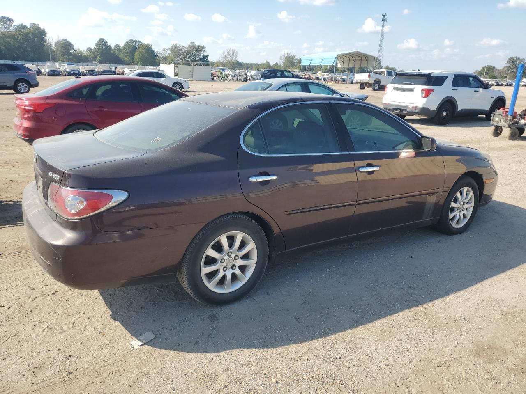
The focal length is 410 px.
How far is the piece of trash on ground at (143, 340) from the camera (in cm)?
288.5
